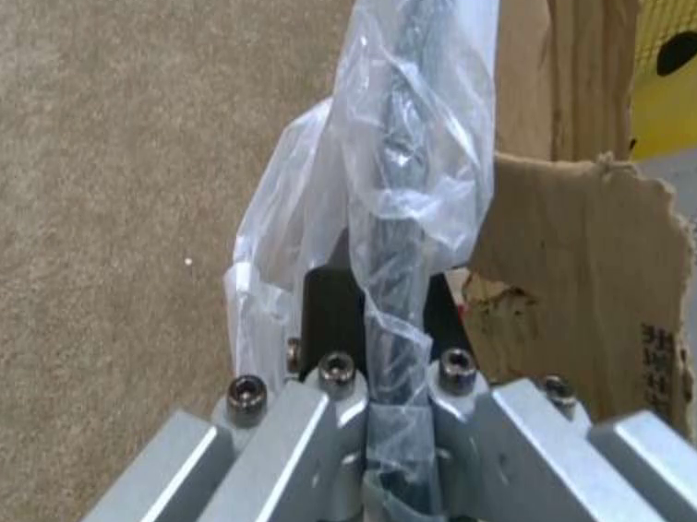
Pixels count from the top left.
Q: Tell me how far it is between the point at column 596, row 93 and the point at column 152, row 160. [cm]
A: 35.4 cm
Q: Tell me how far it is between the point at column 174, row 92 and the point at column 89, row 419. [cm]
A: 22.7 cm
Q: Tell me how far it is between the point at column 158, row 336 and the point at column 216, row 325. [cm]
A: 4.5 cm
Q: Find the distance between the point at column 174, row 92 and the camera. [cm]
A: 41.2 cm
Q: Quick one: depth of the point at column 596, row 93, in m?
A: 0.133 m
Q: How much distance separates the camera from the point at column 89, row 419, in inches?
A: 12.6 in
